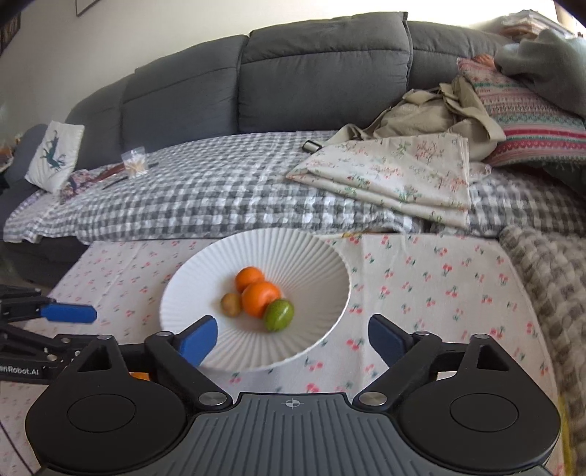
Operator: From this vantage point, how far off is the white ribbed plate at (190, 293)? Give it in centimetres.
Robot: about 31.4 centimetres
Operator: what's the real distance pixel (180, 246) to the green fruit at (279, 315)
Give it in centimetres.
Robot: about 26.7 centimetres
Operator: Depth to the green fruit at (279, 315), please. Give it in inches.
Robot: about 10.2 inches
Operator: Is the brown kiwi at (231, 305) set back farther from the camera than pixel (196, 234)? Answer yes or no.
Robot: no
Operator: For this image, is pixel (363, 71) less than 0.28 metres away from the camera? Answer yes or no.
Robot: no
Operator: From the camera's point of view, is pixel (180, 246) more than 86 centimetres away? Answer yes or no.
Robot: no
